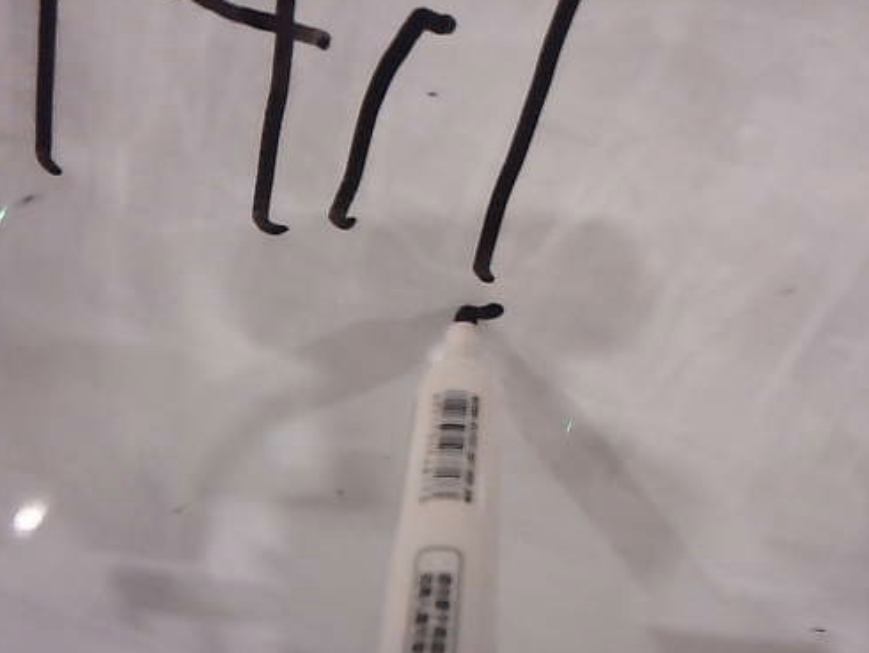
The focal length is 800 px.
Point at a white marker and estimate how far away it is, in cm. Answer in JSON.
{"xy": [449, 492], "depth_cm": 12.1}
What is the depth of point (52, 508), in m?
0.212
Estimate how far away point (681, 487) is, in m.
0.177
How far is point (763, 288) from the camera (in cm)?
14.9
